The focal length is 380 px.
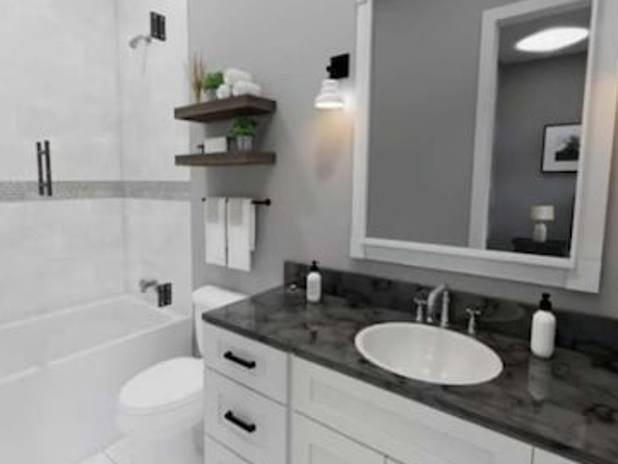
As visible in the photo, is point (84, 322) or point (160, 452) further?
point (84, 322)

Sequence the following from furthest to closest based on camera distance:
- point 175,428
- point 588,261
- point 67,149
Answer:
point 67,149, point 175,428, point 588,261

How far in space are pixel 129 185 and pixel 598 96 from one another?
250cm

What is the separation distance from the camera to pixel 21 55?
77.6 inches

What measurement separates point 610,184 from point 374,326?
0.80 metres

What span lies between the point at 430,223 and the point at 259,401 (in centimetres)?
89

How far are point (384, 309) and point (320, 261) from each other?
1.13 ft

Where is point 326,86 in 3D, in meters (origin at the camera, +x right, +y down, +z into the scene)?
(0.05, -0.59, 1.52)

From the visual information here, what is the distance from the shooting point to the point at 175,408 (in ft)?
5.13

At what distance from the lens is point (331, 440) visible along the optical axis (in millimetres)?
1141

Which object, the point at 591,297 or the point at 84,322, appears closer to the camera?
the point at 591,297

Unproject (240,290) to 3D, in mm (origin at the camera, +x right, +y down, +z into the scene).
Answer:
(-397, 315, 2036)

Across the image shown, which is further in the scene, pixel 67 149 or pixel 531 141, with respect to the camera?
pixel 67 149

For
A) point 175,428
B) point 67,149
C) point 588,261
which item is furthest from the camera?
point 67,149

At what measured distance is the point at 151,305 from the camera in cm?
250

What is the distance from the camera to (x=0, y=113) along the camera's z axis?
192cm

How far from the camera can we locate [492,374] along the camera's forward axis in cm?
117

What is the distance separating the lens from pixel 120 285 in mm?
2656

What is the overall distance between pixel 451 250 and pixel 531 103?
536 millimetres

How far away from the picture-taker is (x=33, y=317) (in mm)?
2183

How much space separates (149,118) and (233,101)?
99 cm

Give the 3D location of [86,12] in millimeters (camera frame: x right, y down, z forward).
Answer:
(-1478, -1444, 2235)

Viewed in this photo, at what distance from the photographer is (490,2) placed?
1.33 meters
